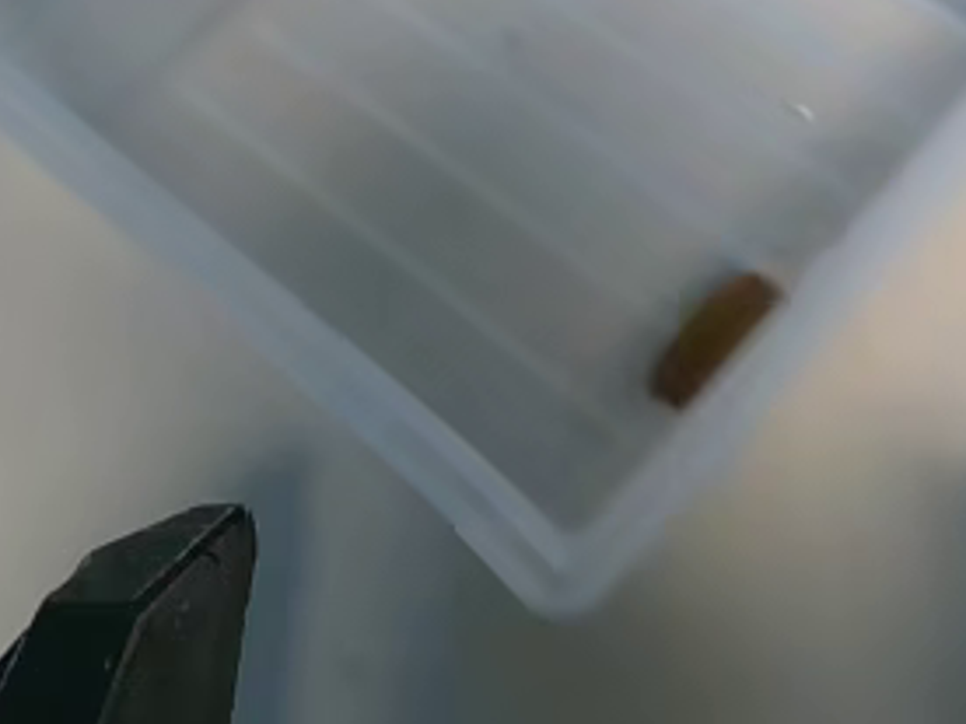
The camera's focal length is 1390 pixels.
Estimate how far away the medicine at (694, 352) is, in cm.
17.3
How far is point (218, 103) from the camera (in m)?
0.189
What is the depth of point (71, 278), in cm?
18.3
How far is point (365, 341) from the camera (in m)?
0.171
